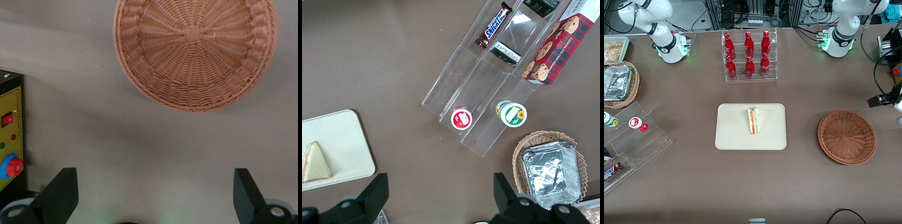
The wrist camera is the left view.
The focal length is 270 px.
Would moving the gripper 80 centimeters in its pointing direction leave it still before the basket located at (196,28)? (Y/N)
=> N
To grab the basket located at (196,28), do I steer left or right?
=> right
